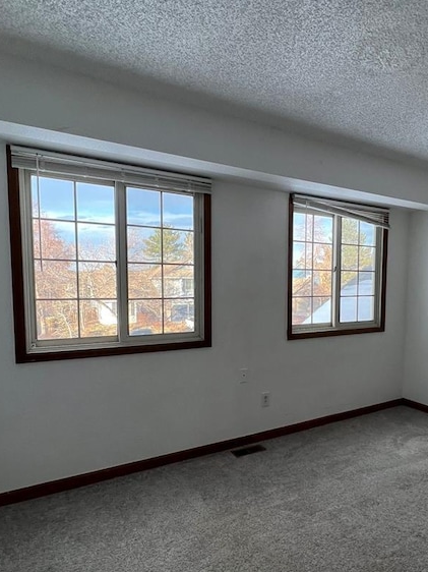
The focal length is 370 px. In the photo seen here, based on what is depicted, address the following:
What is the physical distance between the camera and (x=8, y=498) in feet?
7.89

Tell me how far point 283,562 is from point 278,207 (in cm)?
263

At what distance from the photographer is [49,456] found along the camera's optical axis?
2533 mm

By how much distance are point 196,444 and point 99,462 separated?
752 millimetres

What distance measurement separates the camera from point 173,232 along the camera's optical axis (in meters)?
2.99

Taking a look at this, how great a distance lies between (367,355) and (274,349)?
1.20m

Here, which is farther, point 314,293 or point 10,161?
point 314,293

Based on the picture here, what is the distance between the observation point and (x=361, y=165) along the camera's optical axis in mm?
3114

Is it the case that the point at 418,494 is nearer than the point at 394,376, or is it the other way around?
the point at 418,494

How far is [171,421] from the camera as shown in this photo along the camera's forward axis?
2.90 meters

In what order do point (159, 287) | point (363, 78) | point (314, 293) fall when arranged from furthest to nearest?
point (314, 293) > point (159, 287) > point (363, 78)

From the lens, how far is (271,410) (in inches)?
131

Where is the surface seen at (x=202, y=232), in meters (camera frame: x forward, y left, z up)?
(3.06, 0.07, 0.41)

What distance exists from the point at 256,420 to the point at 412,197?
2.50 metres

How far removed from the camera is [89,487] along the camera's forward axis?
2574 millimetres

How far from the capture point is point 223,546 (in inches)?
74.5

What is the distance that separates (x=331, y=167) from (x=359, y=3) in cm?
153

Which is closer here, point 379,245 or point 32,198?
point 32,198

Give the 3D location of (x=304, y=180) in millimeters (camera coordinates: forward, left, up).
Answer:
(2872, -700, 788)

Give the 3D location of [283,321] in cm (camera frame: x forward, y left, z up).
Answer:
(338, -64, -33)

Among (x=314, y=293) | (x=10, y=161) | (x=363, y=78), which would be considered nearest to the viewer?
(x=363, y=78)

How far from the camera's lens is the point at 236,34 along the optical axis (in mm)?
1742

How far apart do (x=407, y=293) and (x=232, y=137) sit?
9.12ft
